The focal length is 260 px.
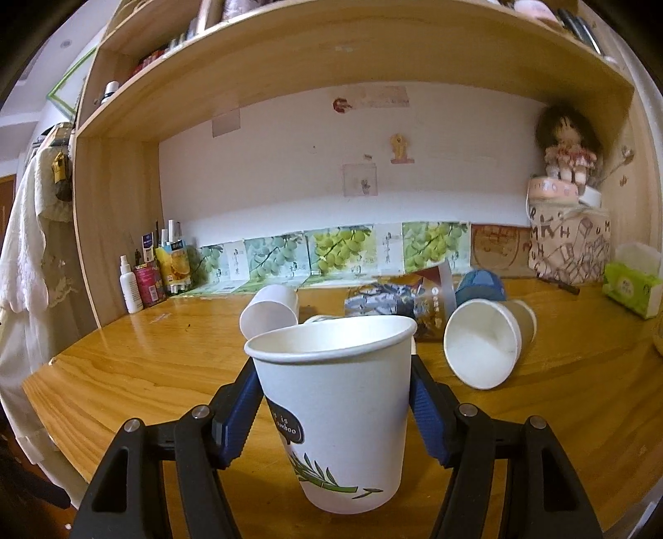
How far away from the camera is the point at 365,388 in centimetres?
7.4

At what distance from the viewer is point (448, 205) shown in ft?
1.572

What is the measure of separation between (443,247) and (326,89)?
1.423ft

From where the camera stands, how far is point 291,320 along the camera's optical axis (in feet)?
0.914

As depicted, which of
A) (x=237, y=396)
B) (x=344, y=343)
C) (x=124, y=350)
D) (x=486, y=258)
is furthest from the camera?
(x=486, y=258)

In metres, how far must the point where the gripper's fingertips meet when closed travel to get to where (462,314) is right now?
0.119

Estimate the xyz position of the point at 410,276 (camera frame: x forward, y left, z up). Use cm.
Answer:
(24.6, -7.3, 1.6)

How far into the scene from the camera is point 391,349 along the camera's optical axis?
0.077 meters

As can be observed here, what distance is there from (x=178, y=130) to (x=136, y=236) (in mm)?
300

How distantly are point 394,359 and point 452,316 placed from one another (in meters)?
0.141

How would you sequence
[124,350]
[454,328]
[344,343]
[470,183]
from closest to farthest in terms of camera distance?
[344,343] → [454,328] → [124,350] → [470,183]

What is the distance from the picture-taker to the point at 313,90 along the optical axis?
43.4 cm

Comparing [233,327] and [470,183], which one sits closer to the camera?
[233,327]

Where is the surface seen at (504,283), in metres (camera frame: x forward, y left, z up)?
(0.409, -0.319, 0.017)

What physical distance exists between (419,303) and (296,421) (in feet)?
0.583

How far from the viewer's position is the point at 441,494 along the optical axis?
10.0 centimetres

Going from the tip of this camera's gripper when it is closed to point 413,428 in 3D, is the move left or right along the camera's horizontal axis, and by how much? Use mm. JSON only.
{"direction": "right", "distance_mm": 53}

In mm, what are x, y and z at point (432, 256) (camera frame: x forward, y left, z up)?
(520, -209, 79)

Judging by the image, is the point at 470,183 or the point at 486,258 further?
the point at 486,258

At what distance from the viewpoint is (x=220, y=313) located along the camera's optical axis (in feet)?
1.317

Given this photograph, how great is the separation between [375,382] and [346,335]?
0.186ft

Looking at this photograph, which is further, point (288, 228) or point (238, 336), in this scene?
point (288, 228)

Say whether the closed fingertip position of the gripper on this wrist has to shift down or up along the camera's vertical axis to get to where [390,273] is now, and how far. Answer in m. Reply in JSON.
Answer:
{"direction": "up", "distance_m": 0.076}

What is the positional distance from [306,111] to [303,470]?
0.596 metres

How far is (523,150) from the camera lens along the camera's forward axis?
0.399 meters

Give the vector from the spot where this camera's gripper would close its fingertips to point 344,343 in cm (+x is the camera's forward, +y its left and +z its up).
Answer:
(0.0, -0.3, 1.0)

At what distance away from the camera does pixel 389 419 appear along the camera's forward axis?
0.080 m
